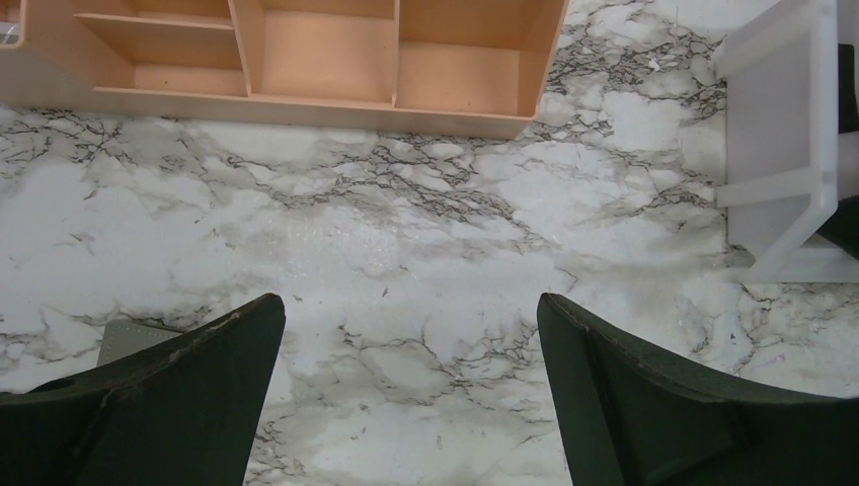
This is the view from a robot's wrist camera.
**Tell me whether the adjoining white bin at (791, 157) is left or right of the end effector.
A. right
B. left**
A

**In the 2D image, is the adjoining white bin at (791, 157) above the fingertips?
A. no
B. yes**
B

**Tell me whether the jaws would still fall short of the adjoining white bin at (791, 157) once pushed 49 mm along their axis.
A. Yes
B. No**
A

